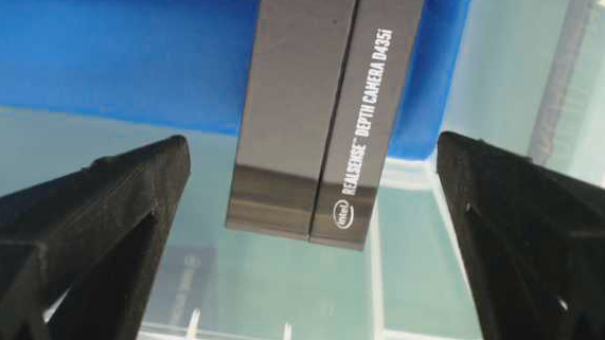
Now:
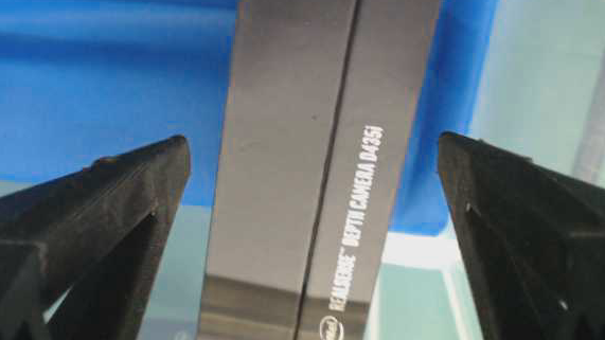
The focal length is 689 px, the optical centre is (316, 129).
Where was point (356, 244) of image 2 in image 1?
[367, 134]
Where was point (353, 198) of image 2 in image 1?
[365, 94]
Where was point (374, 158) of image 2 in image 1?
[384, 57]
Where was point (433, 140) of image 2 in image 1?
[426, 68]
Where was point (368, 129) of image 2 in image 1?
[380, 32]
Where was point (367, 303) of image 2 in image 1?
[374, 188]
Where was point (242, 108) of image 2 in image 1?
[272, 13]
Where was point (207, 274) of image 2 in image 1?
[237, 165]
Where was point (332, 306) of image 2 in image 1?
[344, 191]
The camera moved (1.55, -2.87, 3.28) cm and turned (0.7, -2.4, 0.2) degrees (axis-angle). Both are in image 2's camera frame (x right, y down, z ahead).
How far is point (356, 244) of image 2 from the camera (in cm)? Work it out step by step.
Same point in image 1: (367, 134)
Lens distortion: small
Without the rotation = (367, 134) rotated by (-0.7, 2.4, -0.2) degrees = (396, 142)
Disparity in y = 142 - 244 = -102 px
Pixels from centre = 142 - 129 = 13 px
Depth = (focal length * move down - pixels from centre * move ahead) / disparity = (689 * (-2.87) - 13 * 3.28) / (-102) = (-1977.43 - 42.64) / (-102) = -2020.07 / (-102) = 19.8 cm
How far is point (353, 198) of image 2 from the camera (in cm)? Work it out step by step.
Same point in image 1: (365, 94)
Lens distortion: small
Without the rotation = (365, 94) rotated by (-0.7, 2.4, -0.2) degrees = (394, 102)
Disparity in y = 102 - 198 = -96 px
Pixels from centre = 102 - 129 = -27 px
Depth = (focal length * move down - pixels from centre * move ahead) / disparity = (689 * (-2.87) - (-27) * 3.28) / (-96) = (-1977.43 - (-88.56)) / (-96) = -1888.87 / (-96) = 19.7 cm
